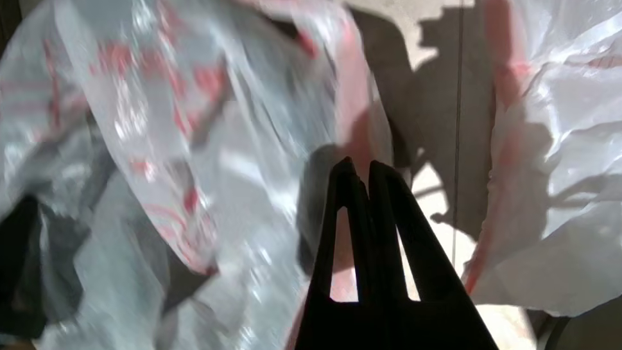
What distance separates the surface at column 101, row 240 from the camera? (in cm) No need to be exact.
28
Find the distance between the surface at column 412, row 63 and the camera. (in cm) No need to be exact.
42
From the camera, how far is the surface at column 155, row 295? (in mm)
258
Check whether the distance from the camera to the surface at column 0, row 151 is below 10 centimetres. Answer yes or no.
no
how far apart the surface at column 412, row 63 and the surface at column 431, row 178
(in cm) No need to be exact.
12
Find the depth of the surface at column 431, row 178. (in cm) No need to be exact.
44
